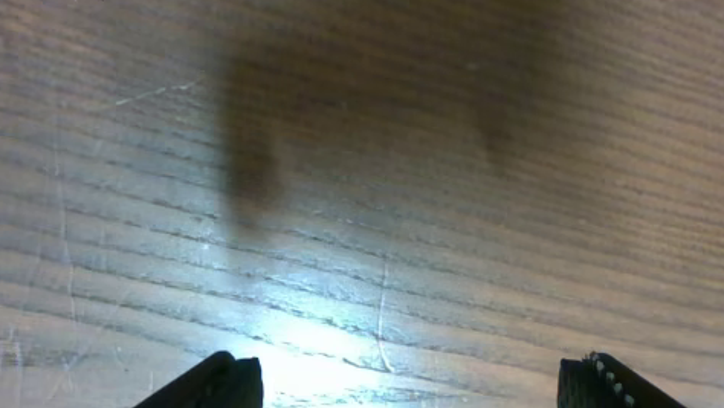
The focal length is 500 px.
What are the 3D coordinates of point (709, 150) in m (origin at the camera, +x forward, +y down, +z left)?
(0.146, -0.017, -0.110)

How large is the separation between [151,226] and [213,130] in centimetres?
3.0

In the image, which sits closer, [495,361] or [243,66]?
[243,66]

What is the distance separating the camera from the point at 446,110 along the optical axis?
13.7 cm

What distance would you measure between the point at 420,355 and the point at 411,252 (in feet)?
0.11

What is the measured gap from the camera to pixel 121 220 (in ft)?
0.44

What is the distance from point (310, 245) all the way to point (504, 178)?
5.9 cm

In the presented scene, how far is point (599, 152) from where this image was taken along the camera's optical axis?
0.14 m

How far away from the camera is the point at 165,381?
0.477 ft

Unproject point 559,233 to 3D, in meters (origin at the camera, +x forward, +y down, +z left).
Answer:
(0.147, 0.009, -0.061)

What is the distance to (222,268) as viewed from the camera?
140 millimetres

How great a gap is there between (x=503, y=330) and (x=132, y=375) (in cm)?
10.9

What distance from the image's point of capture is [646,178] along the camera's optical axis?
0.479 feet

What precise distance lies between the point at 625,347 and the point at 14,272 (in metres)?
0.18

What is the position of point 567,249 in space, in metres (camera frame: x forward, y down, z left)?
(0.148, 0.014, -0.064)

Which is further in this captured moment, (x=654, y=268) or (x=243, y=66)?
(x=654, y=268)

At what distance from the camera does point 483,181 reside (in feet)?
0.46

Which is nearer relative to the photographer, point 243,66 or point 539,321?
point 243,66

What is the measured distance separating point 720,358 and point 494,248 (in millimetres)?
98

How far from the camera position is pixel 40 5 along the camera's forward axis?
12.3 centimetres

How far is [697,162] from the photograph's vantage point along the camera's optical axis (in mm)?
146
